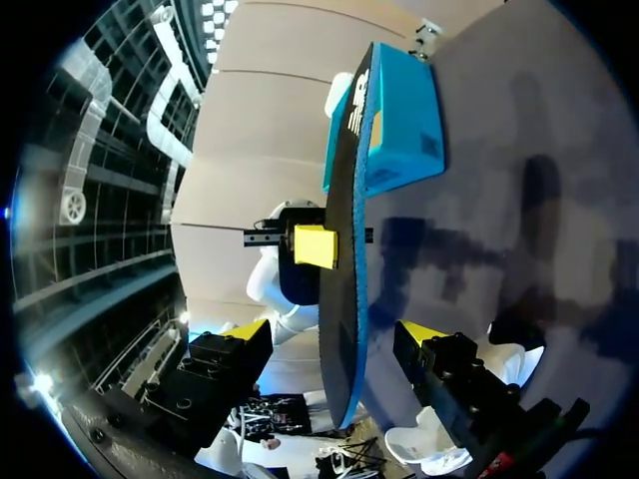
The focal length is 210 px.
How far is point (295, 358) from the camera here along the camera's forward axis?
185.3cm

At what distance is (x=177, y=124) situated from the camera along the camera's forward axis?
379.0cm

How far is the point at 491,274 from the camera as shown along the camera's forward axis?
0.233m

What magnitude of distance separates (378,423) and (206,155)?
2049mm

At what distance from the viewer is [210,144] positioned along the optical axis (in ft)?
4.675

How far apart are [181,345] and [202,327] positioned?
5.729 meters

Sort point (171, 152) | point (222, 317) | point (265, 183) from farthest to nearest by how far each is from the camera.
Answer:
point (171, 152) > point (222, 317) > point (265, 183)

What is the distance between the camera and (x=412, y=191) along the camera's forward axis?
0.429m

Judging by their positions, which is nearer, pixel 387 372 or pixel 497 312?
pixel 497 312

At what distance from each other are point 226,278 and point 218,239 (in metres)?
0.372

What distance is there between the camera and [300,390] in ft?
5.955

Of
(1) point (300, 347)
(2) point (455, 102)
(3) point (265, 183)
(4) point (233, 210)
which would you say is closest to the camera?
(2) point (455, 102)

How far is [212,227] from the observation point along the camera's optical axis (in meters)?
1.392

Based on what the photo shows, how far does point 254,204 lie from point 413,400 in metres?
1.576

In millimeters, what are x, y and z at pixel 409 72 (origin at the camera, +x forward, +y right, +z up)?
(306, 159, 362)

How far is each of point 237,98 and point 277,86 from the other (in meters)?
0.359

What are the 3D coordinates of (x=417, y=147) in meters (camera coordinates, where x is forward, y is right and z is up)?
(0.309, 0.143, 0.167)

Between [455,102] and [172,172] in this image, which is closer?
[455,102]

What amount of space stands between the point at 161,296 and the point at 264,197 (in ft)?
19.772

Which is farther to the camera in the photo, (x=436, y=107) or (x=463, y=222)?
(x=436, y=107)

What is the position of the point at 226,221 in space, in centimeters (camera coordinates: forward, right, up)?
(144.1, -81.5, 18.6)

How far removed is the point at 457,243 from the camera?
0.303 meters

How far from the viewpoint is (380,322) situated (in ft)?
1.665
